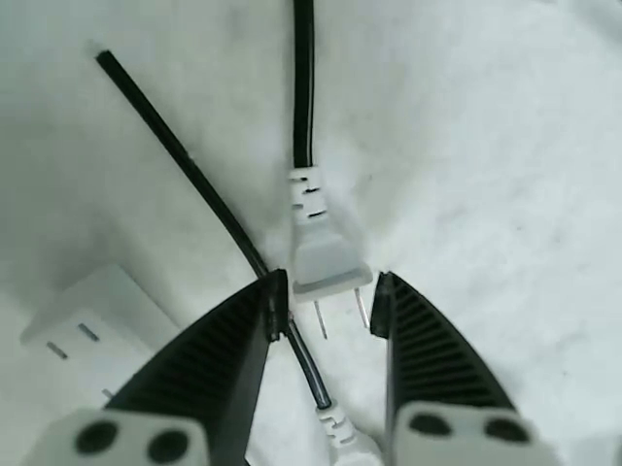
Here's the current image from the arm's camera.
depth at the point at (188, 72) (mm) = 120
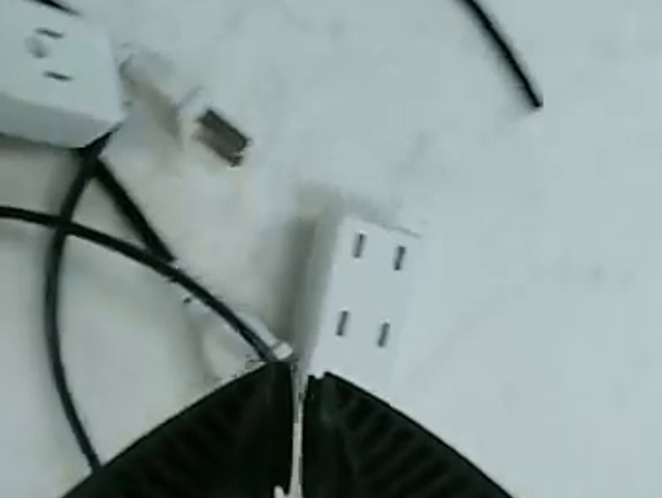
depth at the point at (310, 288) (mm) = 246
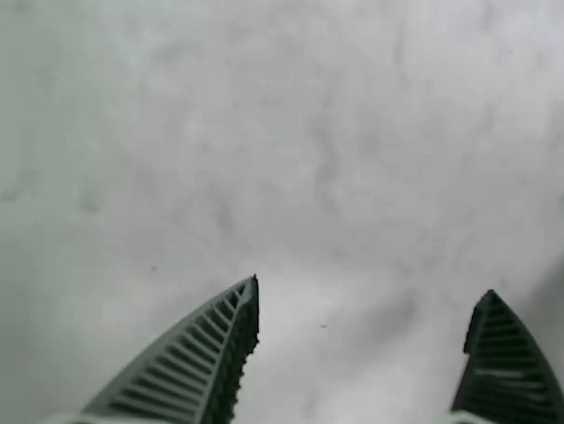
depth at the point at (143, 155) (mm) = 136
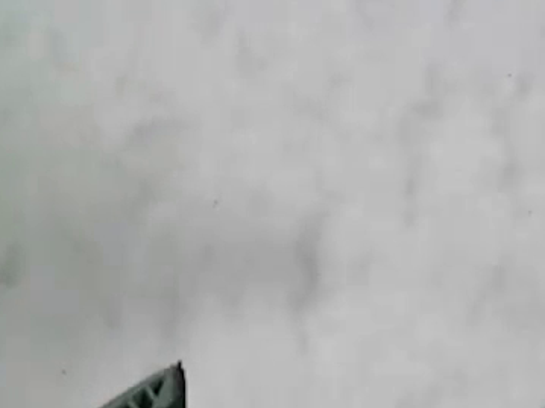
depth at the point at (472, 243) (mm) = 186
